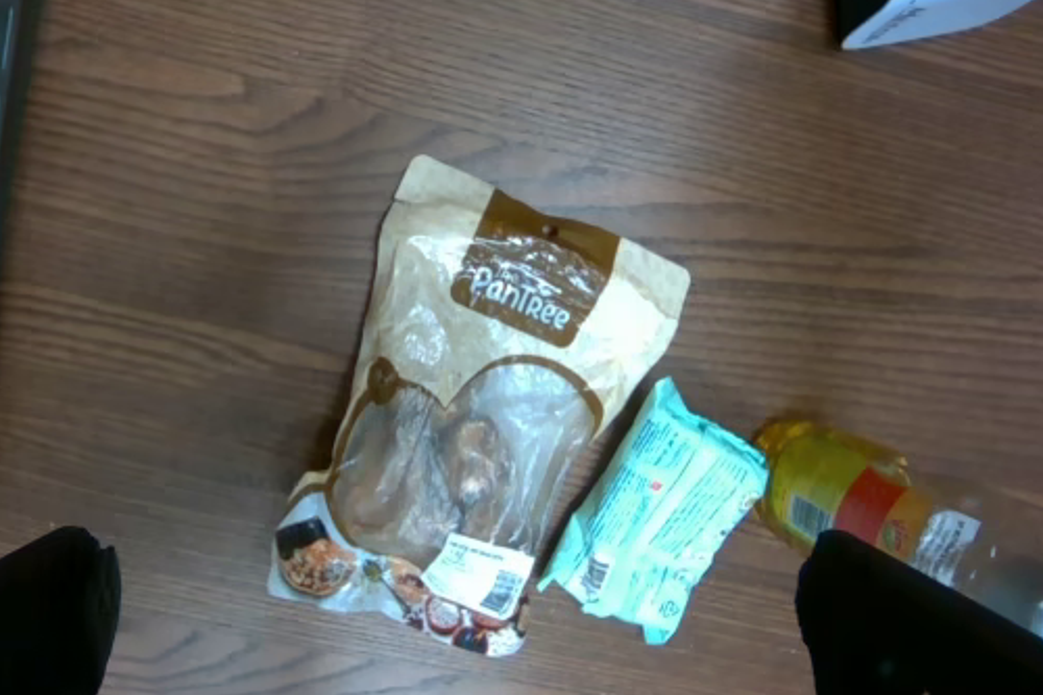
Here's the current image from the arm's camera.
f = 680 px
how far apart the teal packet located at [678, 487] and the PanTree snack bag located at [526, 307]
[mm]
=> 117
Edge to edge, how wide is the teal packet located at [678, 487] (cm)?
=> 7.1
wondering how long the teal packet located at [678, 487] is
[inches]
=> 4.5
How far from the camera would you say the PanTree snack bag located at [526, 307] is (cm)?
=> 33.2
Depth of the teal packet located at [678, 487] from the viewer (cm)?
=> 33.6
